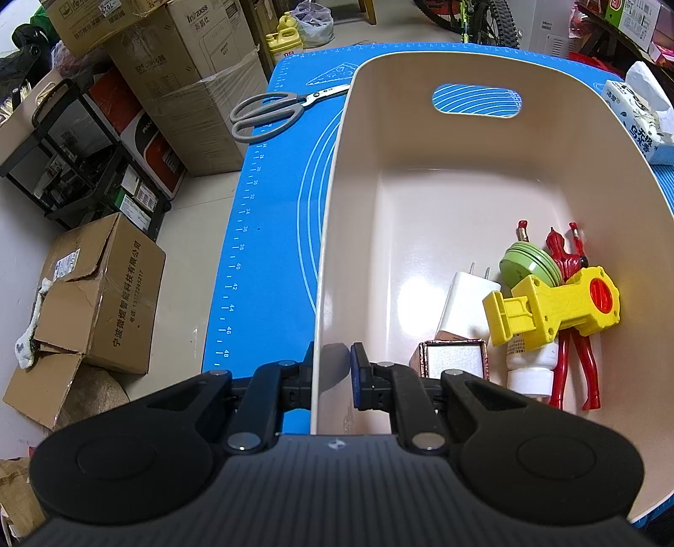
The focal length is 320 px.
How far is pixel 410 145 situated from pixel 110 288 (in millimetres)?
736

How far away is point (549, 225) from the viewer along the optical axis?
233 millimetres

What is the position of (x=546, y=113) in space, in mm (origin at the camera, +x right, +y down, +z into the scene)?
(180, -140, 200)

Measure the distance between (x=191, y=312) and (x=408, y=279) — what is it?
70.6 centimetres

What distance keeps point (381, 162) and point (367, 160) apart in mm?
51

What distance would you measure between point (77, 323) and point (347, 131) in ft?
2.475

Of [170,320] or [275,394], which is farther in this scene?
[170,320]

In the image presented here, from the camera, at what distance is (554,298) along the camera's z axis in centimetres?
15.4

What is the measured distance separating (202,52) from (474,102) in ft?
2.291

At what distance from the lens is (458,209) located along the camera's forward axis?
256 millimetres

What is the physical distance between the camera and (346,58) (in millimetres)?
404

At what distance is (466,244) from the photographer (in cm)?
24.1

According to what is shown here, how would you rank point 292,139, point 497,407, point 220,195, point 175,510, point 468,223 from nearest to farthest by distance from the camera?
point 175,510, point 497,407, point 468,223, point 292,139, point 220,195

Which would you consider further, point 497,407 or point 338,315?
point 338,315

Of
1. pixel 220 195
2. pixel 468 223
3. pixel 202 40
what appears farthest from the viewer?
pixel 220 195

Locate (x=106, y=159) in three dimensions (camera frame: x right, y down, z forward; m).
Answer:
(-0.674, -0.337, 0.685)

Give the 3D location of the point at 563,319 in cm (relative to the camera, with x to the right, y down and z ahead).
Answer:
(13.3, 2.6, 14.9)

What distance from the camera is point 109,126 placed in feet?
2.119

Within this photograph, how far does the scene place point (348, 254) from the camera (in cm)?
16.2

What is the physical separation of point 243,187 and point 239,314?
0.456 ft

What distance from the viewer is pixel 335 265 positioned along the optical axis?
0.134 meters

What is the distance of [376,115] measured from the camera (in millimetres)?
223
